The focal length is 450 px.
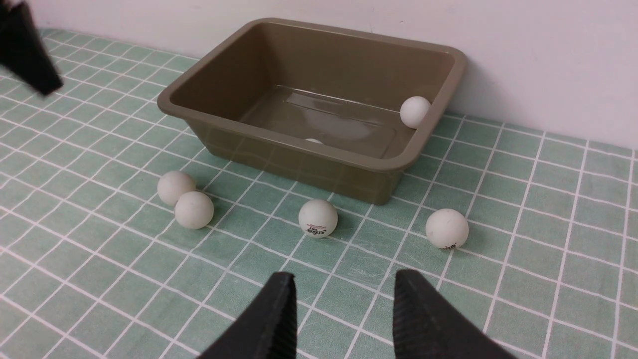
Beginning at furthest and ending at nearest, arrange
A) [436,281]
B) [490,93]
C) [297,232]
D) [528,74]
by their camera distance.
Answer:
[490,93], [528,74], [297,232], [436,281]

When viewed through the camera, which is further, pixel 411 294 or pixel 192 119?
pixel 192 119

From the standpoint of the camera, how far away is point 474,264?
1.429 feet

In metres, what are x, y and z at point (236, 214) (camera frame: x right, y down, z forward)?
(-0.103, 0.030, 0.504)

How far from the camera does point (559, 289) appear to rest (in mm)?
410

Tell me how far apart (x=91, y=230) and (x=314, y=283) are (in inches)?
10.36

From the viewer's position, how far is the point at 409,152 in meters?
0.420

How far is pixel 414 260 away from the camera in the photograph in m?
0.443

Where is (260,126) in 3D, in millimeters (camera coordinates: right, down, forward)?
(-91, -82, 608)

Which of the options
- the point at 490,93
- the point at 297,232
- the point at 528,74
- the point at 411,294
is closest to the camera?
the point at 411,294

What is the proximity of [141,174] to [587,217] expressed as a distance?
50.8cm

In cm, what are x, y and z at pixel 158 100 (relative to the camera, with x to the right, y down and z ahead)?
(-19.5, -10.0, 52.0)

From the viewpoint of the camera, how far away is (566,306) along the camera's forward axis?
1.306 feet

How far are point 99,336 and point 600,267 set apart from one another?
0.465m

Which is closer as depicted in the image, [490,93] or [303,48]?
[490,93]

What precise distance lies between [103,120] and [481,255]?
21.24 inches

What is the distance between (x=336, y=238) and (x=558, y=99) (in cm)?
30.8

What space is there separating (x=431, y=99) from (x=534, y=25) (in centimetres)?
14.1

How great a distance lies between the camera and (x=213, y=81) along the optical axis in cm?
57.4

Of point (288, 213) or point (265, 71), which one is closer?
point (288, 213)

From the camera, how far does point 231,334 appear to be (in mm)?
84

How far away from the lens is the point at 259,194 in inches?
20.57

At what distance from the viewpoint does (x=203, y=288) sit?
43.9 cm
